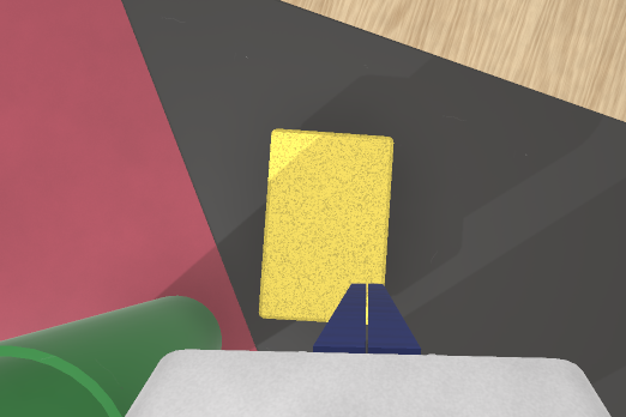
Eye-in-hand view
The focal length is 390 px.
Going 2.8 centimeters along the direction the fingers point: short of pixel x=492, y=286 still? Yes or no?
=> Yes
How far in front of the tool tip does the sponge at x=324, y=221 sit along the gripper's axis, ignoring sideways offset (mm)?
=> 48 millimeters
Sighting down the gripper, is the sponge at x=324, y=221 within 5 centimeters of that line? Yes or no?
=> Yes
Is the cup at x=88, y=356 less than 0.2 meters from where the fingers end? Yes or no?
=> Yes
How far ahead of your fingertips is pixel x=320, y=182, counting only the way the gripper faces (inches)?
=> 2.2 inches
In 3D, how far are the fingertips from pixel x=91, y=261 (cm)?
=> 16.9 centimeters
